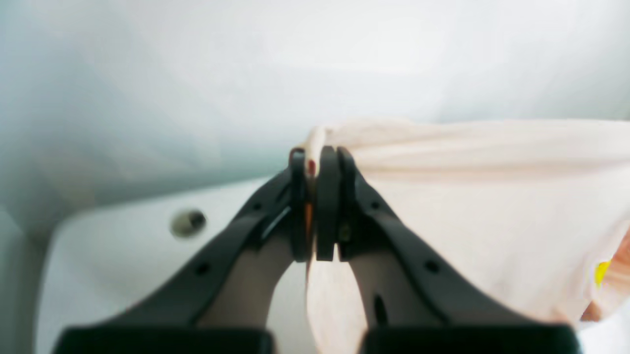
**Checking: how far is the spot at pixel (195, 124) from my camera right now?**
about 0.492 meters

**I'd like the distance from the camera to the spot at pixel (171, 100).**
about 0.452 meters

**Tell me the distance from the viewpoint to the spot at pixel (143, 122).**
about 0.462 meters

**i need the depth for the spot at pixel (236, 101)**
about 0.486 meters

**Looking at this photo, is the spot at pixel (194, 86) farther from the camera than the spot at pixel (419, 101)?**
no

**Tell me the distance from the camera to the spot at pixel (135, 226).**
about 0.491 meters

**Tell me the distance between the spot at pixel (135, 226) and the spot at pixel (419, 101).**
about 0.630 meters

